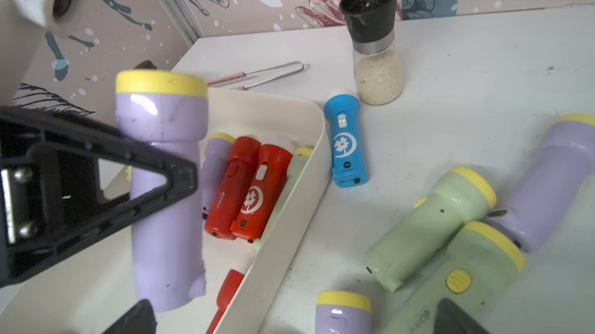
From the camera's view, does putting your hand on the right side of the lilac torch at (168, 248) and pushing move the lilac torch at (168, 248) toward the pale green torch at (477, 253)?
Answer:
no
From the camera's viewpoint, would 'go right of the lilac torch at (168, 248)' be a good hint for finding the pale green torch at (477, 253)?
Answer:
yes
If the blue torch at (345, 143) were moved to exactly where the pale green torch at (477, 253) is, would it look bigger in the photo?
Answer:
yes
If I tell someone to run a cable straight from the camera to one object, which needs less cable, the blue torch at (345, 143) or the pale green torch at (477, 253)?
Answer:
the pale green torch
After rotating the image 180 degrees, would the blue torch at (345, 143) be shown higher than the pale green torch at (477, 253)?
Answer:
no
